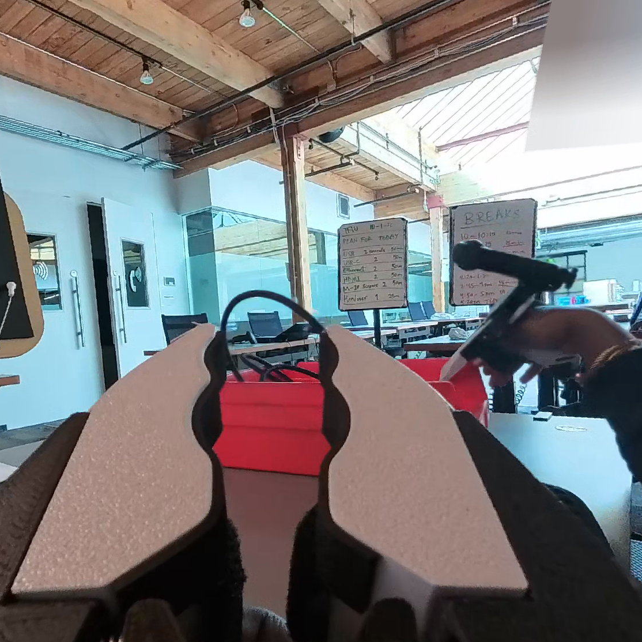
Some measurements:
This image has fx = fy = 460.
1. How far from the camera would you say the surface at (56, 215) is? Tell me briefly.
About 483.3 centimeters from the camera.
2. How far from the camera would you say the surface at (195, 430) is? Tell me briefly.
About 8.5 centimeters from the camera.
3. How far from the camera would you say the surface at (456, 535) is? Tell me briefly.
About 6.8 centimeters from the camera.
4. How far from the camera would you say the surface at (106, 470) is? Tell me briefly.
About 7.4 centimeters from the camera.
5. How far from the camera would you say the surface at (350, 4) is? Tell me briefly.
About 394.0 centimeters from the camera.
